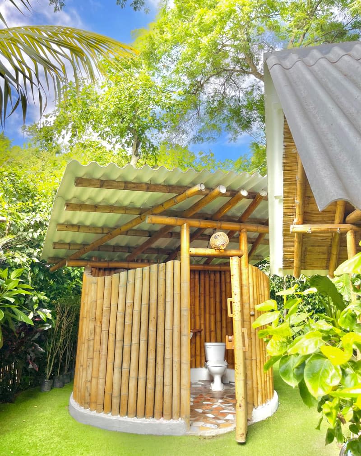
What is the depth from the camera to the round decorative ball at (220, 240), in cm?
432.0
